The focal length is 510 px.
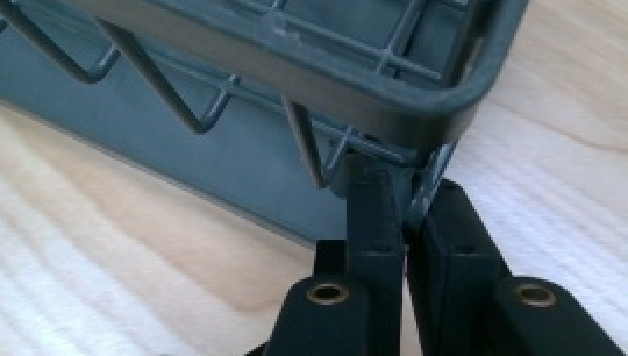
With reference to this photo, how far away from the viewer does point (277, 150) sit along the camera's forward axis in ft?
0.424

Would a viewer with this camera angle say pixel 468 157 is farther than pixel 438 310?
Yes

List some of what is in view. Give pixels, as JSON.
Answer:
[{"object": "rack", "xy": [250, 59]}]

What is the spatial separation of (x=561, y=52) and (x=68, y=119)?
0.494ft

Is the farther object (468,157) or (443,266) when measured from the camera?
(468,157)

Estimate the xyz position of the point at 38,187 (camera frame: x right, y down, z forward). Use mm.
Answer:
(-80, 3, 155)

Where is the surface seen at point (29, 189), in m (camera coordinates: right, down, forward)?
(-0.083, 0.004, 0.155)

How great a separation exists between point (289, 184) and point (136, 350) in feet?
0.202

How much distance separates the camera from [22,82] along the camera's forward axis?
0.157 m

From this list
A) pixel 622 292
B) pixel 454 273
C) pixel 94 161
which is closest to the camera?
pixel 454 273

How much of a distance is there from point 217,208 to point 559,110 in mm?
106

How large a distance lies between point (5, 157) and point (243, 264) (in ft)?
0.261

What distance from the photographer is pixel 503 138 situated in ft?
0.482

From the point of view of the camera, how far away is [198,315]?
0.140 meters

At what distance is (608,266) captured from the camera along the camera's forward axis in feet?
0.437

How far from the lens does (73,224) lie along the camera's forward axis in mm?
150

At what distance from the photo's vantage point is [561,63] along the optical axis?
0.502ft

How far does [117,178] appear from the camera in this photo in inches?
6.02
